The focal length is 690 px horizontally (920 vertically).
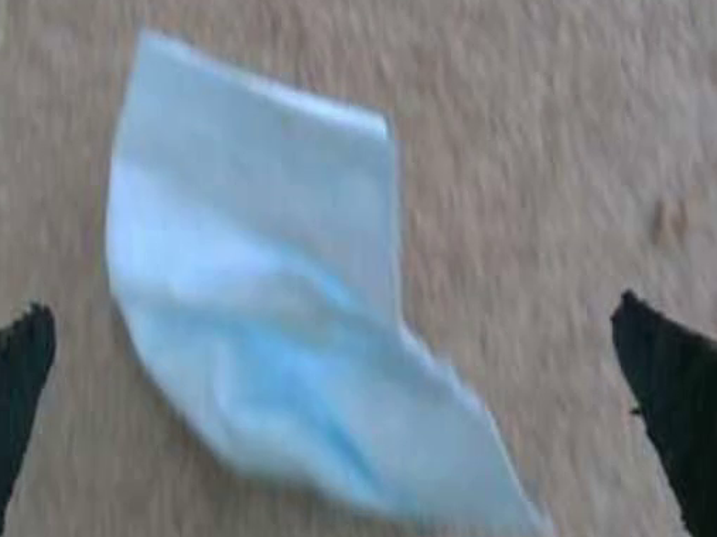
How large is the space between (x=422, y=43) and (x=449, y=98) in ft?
0.05

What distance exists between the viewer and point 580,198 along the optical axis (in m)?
0.22

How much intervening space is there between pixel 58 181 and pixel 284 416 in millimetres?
81

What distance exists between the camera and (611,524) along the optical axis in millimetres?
199

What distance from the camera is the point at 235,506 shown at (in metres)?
0.18

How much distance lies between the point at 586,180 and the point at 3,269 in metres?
0.17

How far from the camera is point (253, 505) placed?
0.18 m

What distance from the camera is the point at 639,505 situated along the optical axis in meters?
0.20

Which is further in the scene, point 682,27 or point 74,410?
point 682,27

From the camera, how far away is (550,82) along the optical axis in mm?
224

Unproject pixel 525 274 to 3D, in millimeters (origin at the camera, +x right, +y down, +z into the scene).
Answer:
(49, 2, 209)

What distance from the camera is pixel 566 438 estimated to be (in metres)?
0.20

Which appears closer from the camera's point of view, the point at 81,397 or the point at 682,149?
the point at 81,397

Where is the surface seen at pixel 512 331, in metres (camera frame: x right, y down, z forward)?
(0.044, 0.014, 0.204)

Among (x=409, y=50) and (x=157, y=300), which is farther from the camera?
(x=409, y=50)

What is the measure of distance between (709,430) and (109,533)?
13.5cm

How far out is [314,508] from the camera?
0.595ft
